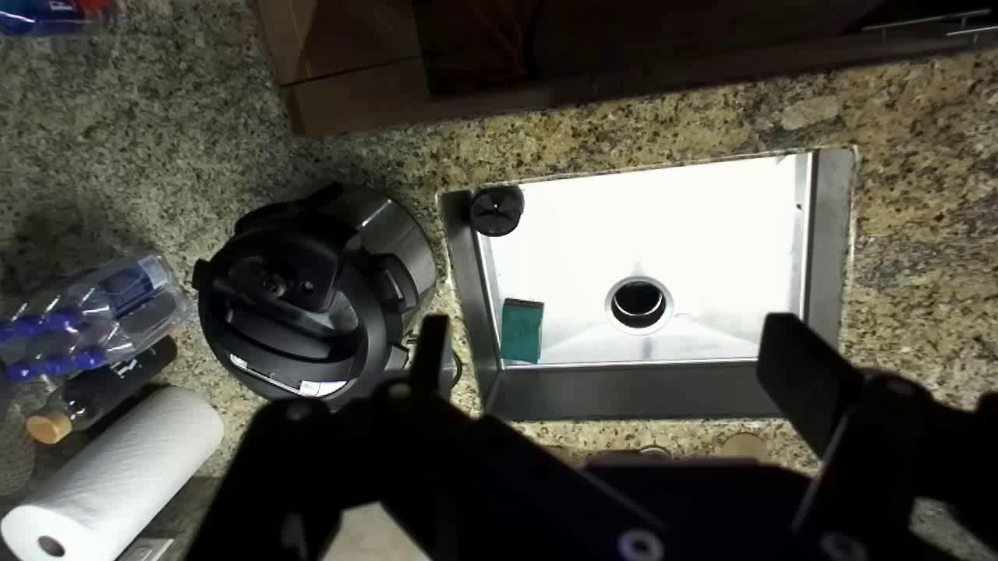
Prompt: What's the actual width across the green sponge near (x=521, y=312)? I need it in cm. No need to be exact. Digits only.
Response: 7

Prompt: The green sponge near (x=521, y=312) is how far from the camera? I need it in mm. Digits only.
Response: 1013

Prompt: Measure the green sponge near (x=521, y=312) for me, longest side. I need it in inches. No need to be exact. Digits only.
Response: 4

